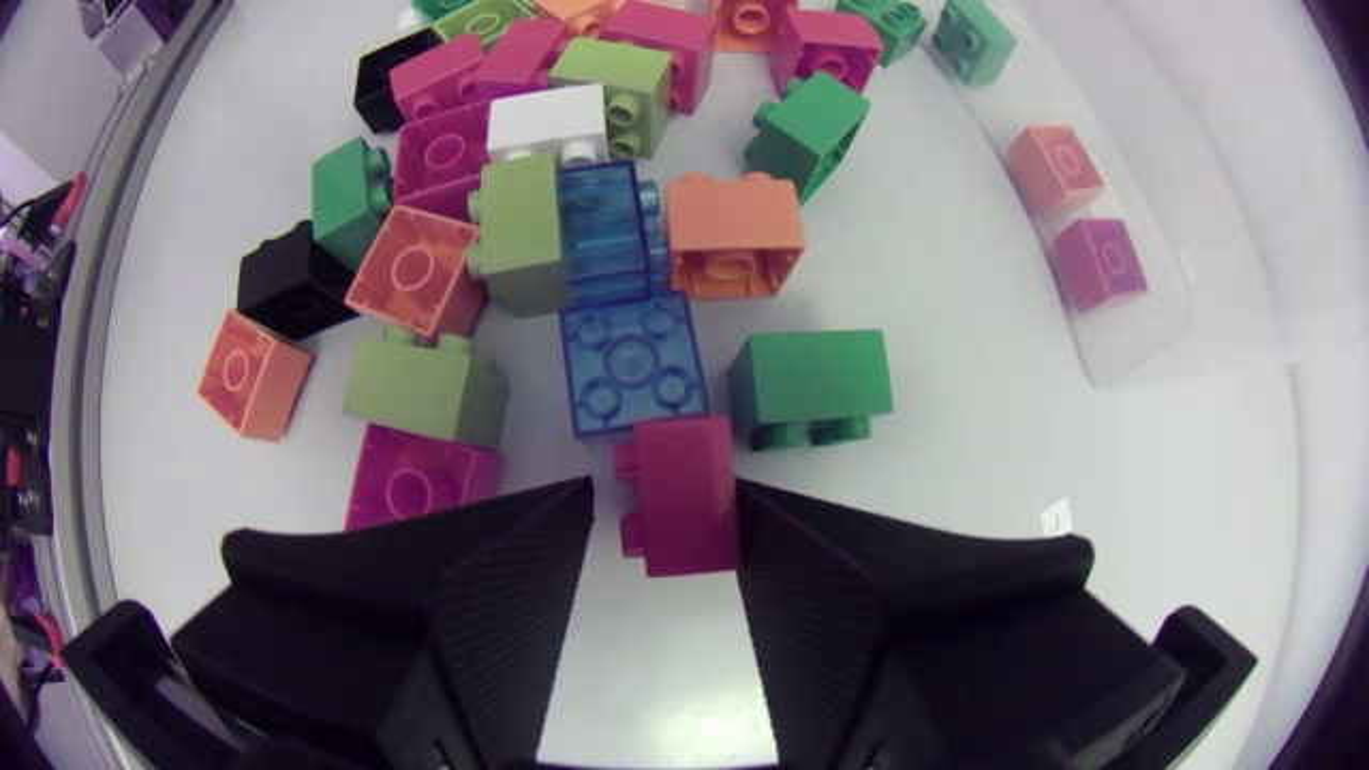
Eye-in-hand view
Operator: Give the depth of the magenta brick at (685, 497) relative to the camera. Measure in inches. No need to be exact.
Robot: The camera is separated from the magenta brick at (685, 497) by 4 in.
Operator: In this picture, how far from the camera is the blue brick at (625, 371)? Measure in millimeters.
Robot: The distance between the lens and the blue brick at (625, 371) is 111 mm.
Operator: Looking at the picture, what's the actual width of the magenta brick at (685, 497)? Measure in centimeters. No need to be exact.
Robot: Width-wise, the magenta brick at (685, 497) comes in at 2 cm.
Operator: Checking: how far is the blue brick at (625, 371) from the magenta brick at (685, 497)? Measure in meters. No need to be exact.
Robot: Measured point to point, the blue brick at (625, 371) and the magenta brick at (685, 497) are 0.03 m apart.
